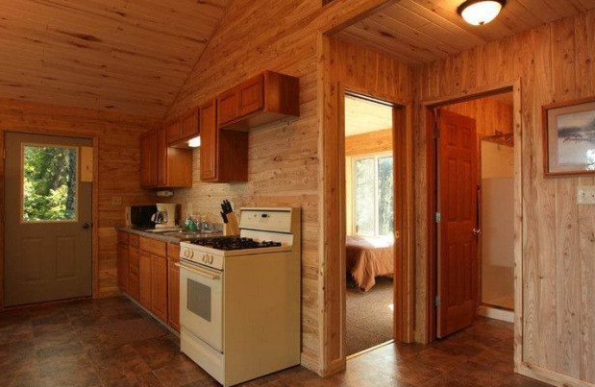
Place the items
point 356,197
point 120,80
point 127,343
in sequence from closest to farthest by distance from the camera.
point 127,343, point 120,80, point 356,197

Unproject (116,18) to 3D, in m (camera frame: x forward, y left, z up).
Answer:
(3.68, 1.79, 1.73)

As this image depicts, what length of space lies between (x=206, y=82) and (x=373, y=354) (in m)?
3.28

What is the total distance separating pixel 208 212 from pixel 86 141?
2.00 m

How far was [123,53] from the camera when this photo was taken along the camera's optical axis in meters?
4.10

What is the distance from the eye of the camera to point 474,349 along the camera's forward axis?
3.27m

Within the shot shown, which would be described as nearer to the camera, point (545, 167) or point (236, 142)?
point (545, 167)

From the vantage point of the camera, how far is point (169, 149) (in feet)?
14.9

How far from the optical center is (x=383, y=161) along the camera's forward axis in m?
7.14

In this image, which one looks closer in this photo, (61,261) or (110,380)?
(110,380)

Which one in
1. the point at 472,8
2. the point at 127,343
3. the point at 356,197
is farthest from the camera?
the point at 356,197

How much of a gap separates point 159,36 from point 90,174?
6.74 feet

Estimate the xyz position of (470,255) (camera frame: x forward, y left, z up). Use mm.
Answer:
(3856, -1702, -612)

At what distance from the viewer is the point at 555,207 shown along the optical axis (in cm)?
265

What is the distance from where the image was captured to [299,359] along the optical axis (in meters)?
2.88

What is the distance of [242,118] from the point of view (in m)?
3.08

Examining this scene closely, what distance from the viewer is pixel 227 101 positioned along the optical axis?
3.28m

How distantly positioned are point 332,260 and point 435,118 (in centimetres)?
165

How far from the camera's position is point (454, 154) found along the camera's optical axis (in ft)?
11.8

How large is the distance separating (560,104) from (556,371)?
1776 millimetres

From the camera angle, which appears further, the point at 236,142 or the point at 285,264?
the point at 236,142

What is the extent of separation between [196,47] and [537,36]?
3300mm

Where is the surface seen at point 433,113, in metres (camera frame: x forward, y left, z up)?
(3.43, -1.21, 0.71)
